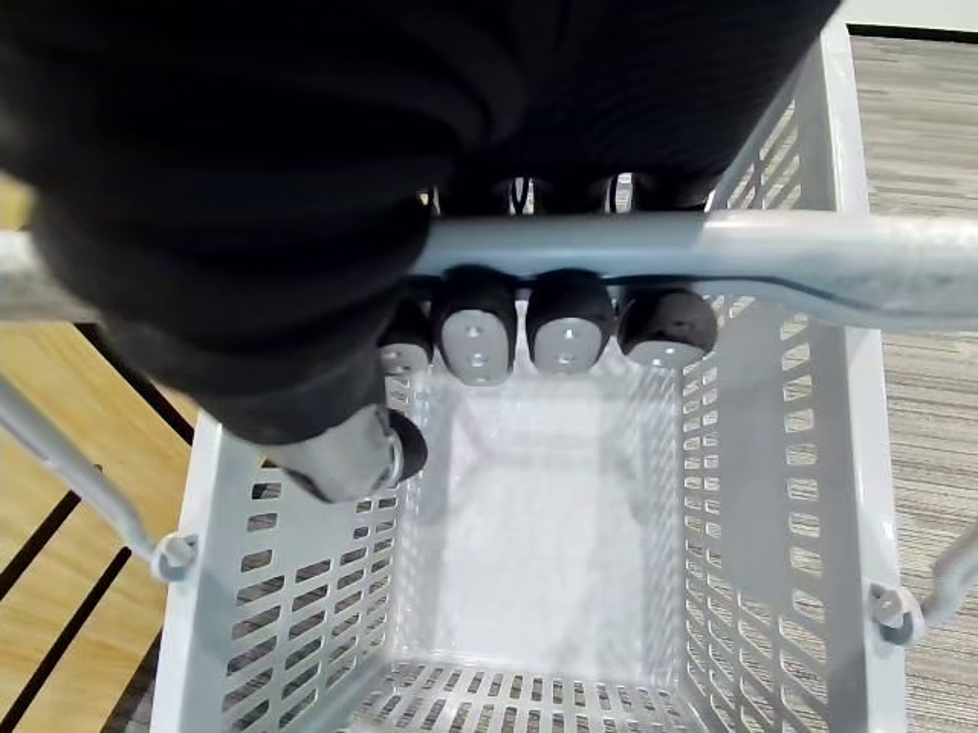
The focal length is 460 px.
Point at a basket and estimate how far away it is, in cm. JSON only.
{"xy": [627, 548], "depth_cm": 33.9}
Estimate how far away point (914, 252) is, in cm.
7.2
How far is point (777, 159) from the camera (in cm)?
21.7
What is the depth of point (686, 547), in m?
0.322
